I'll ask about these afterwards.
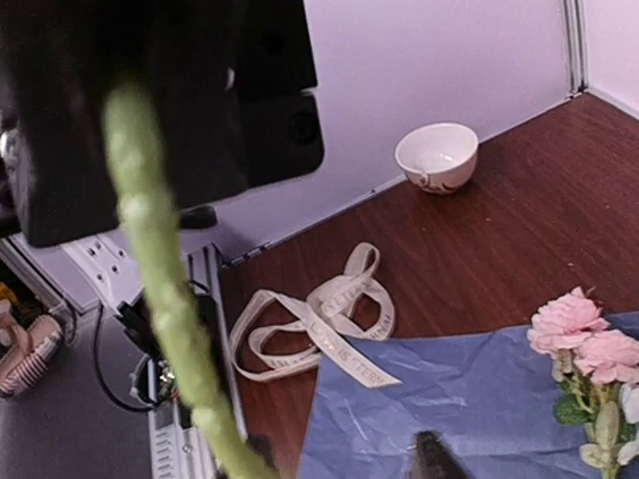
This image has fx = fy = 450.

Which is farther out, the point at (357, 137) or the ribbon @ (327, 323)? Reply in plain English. My answer is the point at (357, 137).
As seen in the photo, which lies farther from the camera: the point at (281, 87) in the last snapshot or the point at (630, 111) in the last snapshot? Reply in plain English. The point at (630, 111) in the last snapshot is farther.
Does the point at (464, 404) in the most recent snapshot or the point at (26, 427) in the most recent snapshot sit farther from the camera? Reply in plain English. Looks like the point at (26, 427) in the most recent snapshot.
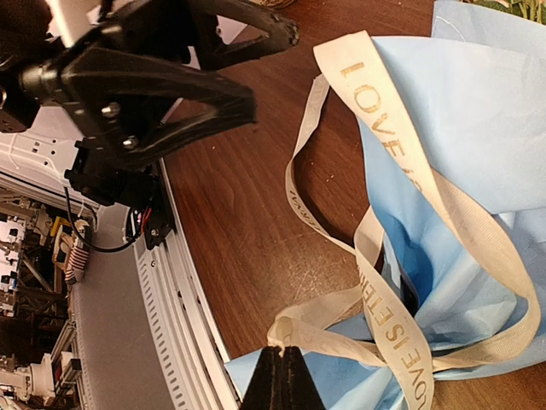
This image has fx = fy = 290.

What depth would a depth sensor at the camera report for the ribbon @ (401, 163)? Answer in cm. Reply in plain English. Looks like 10.5 cm.
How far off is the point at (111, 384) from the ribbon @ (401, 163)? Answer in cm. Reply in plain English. Somewhere around 57.8 cm.
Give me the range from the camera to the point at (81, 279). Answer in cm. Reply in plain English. 60.3 cm or so.
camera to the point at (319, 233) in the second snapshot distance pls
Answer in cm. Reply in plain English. I'd say 25.4 cm.
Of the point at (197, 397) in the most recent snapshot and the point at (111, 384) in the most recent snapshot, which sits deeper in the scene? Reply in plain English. The point at (111, 384) in the most recent snapshot lies farther out.
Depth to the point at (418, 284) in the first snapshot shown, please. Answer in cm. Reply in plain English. That's 52.5 cm.
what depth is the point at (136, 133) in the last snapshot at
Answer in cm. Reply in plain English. Roughly 12.4 cm.
